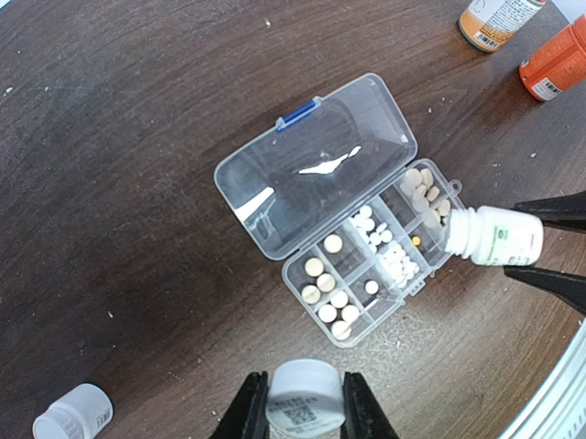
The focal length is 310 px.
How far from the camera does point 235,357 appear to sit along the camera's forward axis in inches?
7.07

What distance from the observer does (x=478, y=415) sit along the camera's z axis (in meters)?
0.195

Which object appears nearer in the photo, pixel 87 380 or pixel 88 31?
pixel 87 380

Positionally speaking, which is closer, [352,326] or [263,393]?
[263,393]

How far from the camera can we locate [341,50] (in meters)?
0.221

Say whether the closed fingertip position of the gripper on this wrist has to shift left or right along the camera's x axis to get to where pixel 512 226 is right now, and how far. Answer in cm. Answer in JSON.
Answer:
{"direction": "right", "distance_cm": 9.6}

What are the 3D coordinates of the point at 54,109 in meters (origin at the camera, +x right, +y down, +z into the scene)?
(-0.201, -0.098, 0.183)

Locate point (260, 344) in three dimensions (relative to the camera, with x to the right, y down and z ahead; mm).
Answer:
(-25, 72, 183)

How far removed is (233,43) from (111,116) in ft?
0.359

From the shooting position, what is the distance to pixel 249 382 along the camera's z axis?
8.5 centimetres

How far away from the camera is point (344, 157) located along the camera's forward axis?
0.679ft

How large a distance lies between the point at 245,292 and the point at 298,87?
0.149 meters

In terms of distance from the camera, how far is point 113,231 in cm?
17.9

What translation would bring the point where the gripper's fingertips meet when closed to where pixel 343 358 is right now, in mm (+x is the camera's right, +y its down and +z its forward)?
(27, 32, 95)

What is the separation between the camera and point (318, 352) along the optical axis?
0.187m

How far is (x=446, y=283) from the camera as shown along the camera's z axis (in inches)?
8.07

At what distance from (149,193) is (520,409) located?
0.357 m

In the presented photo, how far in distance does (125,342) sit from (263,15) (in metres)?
0.273

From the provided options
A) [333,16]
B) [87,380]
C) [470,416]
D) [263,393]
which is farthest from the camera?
[333,16]

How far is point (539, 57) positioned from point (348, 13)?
204 millimetres

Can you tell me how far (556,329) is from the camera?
0.707ft

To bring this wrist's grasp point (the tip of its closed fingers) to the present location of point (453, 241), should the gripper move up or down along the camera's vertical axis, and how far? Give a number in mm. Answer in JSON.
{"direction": "up", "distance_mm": 47}

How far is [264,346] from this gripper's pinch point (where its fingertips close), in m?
0.095

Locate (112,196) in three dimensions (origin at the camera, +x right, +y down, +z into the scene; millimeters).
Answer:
(-128, -22, 182)

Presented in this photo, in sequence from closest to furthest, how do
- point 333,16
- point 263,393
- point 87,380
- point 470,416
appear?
point 263,393, point 87,380, point 470,416, point 333,16

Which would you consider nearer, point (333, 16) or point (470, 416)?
point (470, 416)

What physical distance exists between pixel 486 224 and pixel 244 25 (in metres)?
0.230
